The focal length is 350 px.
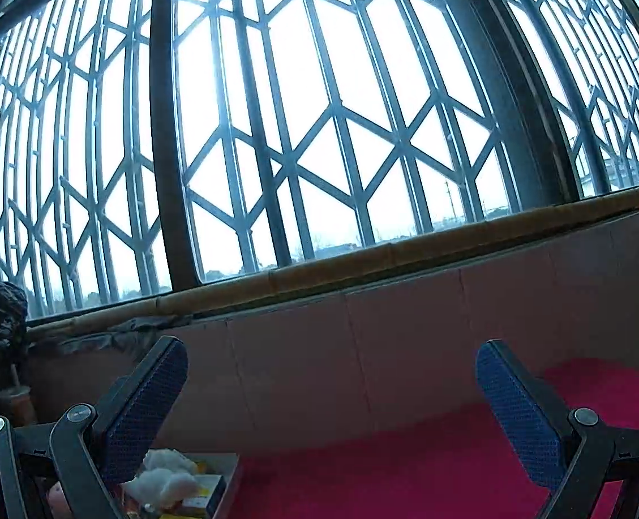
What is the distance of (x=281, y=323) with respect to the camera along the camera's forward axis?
54.7 centimetres

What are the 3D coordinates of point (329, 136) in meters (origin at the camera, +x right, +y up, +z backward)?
(0.023, 0.293, -0.794)

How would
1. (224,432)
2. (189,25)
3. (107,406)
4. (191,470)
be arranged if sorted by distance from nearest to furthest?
(107,406) < (191,470) < (224,432) < (189,25)

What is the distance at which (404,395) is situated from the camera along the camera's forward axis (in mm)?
542

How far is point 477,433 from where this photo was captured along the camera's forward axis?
1.438ft

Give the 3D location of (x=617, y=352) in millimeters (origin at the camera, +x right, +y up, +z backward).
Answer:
(655, -215, -541)

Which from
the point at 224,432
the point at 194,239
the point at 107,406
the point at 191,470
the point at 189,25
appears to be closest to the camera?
the point at 107,406

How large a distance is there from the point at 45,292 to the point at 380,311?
3.048 ft

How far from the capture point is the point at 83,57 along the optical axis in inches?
31.41

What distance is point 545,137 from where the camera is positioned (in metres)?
0.672

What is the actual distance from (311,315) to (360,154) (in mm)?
429

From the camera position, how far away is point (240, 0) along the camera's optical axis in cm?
77.7

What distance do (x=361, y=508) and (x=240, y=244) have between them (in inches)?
23.36

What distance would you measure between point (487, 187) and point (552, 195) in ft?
0.567

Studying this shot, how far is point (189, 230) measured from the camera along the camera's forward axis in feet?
2.223

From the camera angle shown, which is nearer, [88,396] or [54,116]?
[88,396]

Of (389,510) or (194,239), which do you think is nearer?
(389,510)

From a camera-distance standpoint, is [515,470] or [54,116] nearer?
[515,470]

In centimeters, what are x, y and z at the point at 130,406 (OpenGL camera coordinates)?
(-4.8, -3.7, -7.3)

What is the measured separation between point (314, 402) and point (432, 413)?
0.671 ft

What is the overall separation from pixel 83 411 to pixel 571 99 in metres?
1.230

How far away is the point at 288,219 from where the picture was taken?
2.542ft

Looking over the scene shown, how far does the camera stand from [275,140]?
77.6 cm
